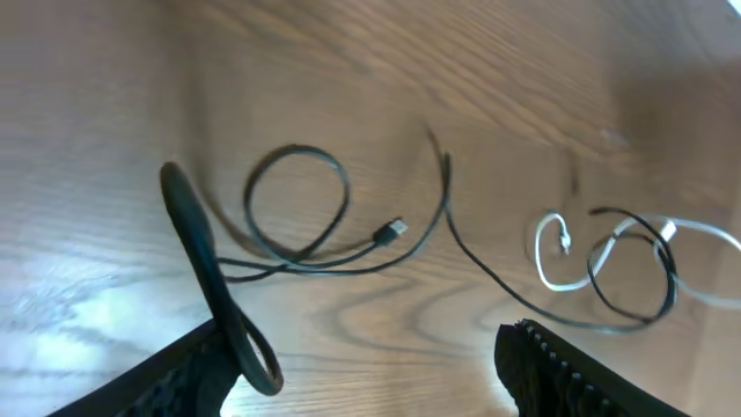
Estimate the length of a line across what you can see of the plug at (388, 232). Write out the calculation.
True span ≈ 3.5 cm
Edges: (375, 243), (403, 222)
Apparent span = √((403 - 375)² + (243 - 222)²) = 35 px
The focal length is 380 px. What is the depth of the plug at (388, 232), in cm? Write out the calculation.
Depth = focal length × true span / apparent span = 380 × 3.5 / 35 = 38.0 cm
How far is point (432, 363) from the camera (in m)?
0.421
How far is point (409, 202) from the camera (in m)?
0.372
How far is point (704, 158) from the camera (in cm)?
69.5
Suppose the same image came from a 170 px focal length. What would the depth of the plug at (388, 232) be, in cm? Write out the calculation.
Depth = focal length × true span / apparent span = 170 × 3.5 / 35 = 17.0 cm
